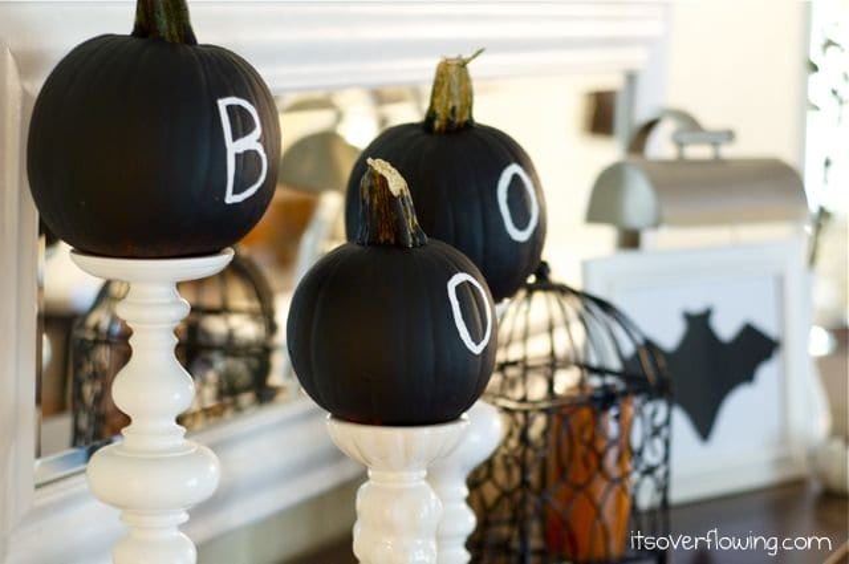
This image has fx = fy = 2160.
Of the black pumpkin at (393,320) and the mirror at (287,254), the one nearer the lens is the black pumpkin.
The estimated depth of the white picture frame at (730,304) from the camera is 2.4 m.
